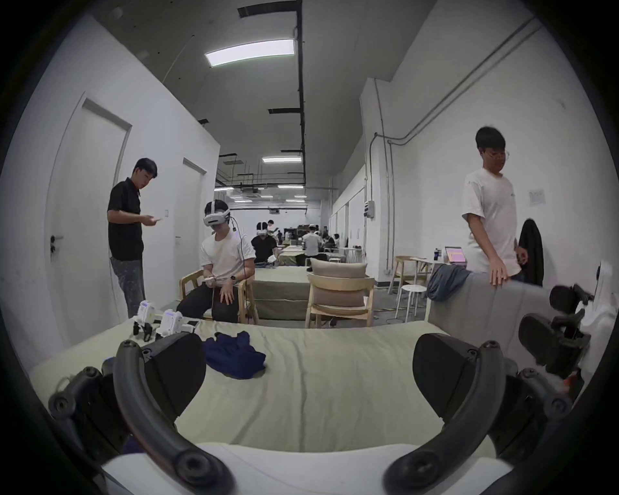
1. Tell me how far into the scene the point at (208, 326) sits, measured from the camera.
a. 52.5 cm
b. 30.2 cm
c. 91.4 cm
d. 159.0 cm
c.
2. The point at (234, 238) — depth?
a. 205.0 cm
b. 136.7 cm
b.
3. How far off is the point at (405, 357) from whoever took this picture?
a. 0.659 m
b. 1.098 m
a.
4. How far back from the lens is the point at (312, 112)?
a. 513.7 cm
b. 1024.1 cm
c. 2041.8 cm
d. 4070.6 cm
a.
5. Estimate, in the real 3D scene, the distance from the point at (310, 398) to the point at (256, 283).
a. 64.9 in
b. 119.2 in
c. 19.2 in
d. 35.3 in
a.
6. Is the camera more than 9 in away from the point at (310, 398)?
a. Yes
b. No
a.
